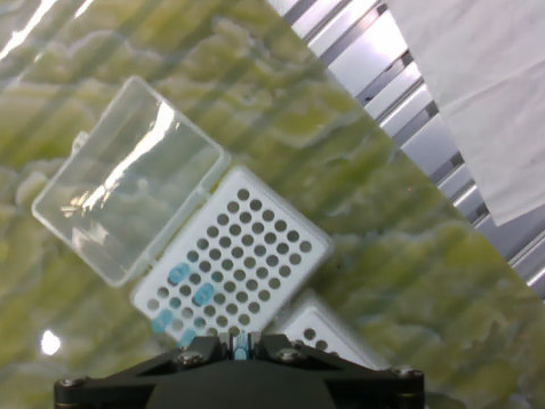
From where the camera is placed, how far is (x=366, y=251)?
1.275 ft

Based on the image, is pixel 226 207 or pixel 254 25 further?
pixel 254 25

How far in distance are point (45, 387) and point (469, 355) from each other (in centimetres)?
32.7

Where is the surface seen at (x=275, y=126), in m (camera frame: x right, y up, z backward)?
(0.003, 0.058, -0.383)

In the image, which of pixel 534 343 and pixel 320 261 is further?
pixel 534 343

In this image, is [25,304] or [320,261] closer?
[320,261]

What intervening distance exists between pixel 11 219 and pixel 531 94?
0.40m

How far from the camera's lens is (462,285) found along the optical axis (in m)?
0.39

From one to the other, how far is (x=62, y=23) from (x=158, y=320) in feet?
0.76

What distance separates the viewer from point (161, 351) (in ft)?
1.31

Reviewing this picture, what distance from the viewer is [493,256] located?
387mm

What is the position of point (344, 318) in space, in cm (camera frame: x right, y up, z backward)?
(5.4, -8.6, -39.3)

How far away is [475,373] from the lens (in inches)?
15.50

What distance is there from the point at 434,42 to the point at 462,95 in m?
0.04

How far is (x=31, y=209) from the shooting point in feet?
1.29

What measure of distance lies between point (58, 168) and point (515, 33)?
0.35 metres

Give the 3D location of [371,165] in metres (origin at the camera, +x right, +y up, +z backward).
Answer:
(0.073, 0.029, -0.383)

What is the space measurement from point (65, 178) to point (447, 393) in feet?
1.08

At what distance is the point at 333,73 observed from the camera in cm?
38.0

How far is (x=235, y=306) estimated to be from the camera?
337 millimetres

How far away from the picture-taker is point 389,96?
1.248ft
